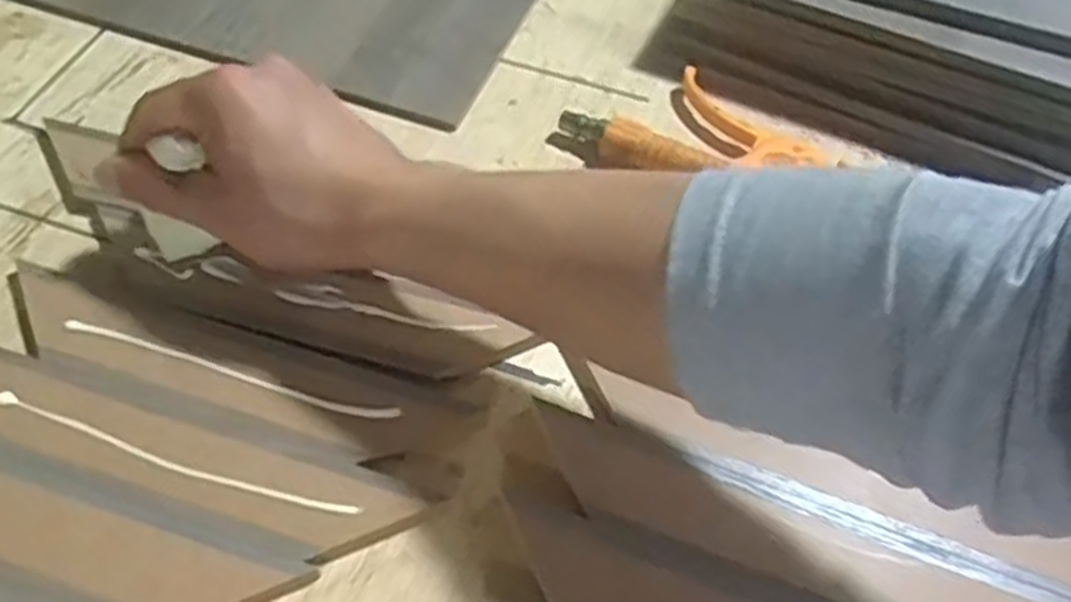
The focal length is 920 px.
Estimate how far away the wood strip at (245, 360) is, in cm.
39.0
